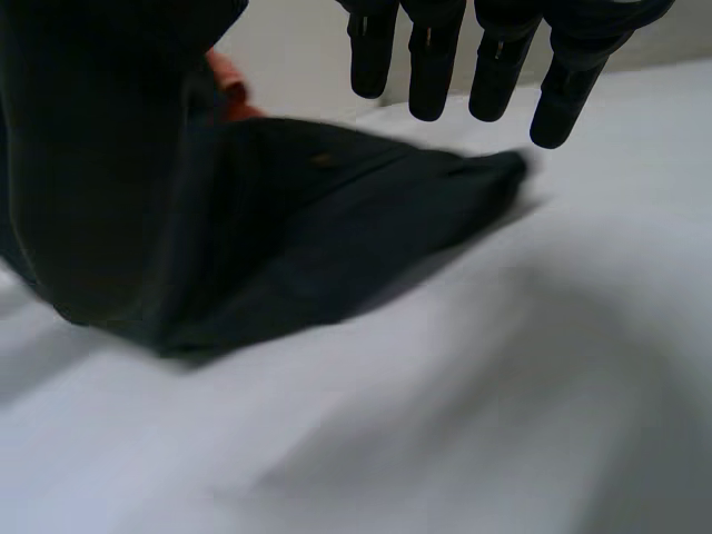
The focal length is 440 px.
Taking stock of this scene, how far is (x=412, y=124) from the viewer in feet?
2.30

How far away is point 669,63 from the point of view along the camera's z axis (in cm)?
54.3

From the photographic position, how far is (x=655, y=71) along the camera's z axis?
1.756 feet

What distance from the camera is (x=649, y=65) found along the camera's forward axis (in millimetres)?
556
